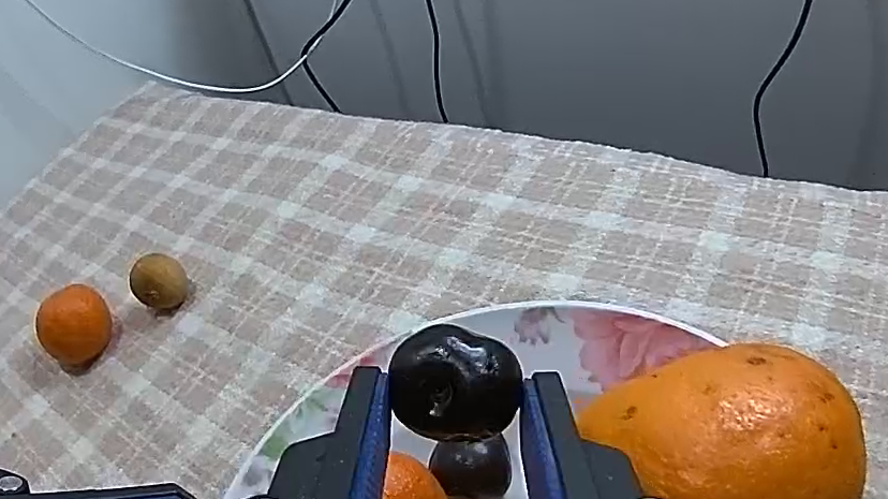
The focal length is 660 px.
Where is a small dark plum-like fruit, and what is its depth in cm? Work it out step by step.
Position in the image: (452, 380)
Opposite edges: (389, 382), (521, 382)
Apparent size = 521 - 389 = 132 px
True size ~ 2.4 cm
Depth = focal length * true size / apparent size = 660 * 2.4 / 132 = 12.0 cm
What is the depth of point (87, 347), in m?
0.275
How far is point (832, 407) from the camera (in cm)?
11.0
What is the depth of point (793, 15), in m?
0.356
